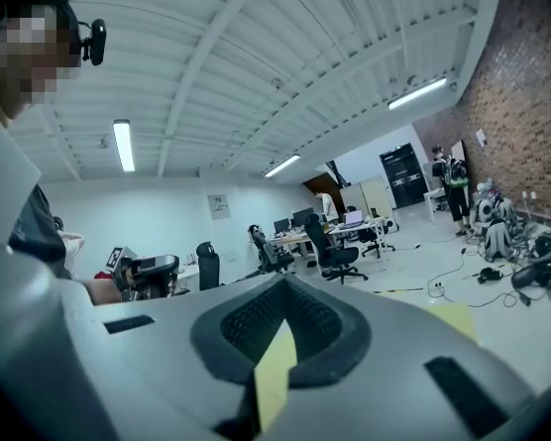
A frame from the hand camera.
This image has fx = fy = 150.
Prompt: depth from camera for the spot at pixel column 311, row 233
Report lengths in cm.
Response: Roughly 217 centimetres.

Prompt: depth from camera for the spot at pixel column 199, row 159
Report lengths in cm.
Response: Roughly 302 centimetres.

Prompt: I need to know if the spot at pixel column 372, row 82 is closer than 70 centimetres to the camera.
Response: No.

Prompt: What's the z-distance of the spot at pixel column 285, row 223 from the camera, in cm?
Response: Roughly 395 centimetres.

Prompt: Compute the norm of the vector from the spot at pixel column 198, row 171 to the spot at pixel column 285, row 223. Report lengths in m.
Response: Roughly 2.62 metres.

